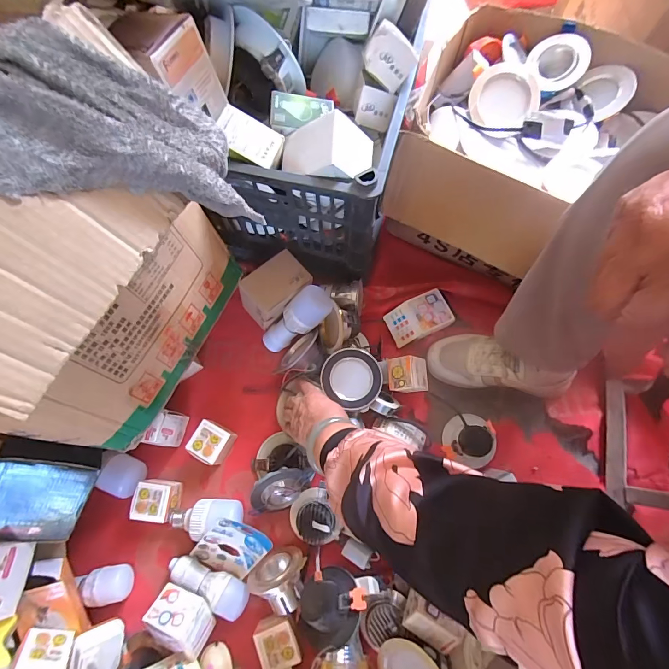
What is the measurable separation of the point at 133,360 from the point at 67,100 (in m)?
0.265

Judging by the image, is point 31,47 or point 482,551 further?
point 31,47

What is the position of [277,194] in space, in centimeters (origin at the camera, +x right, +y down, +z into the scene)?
(-7.9, -19.5, 51.1)

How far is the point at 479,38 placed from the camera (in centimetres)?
55.9

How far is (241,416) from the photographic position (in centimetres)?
63.6

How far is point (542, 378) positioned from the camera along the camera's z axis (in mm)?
573

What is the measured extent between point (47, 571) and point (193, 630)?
0.207 m

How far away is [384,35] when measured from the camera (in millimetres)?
466

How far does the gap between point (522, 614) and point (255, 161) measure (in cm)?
49.2

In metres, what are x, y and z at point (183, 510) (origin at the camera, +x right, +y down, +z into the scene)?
(-0.243, 0.283, 0.589)

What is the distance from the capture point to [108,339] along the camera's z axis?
396mm

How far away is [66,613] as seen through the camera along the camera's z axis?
488 mm

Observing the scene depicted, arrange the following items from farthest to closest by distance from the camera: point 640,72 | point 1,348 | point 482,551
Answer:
point 640,72
point 1,348
point 482,551

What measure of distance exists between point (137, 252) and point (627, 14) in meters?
0.805

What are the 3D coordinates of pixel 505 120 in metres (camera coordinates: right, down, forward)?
(0.248, -0.311, 0.531)

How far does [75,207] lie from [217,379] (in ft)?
1.392

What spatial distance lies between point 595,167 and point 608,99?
14.9cm

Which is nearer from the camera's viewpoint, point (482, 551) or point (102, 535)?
point (482, 551)

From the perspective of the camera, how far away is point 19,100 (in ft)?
0.836

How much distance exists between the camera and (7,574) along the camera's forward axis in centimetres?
44.2

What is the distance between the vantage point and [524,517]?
0.213m

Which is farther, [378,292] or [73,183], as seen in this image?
[378,292]

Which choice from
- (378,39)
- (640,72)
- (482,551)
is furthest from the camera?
(640,72)
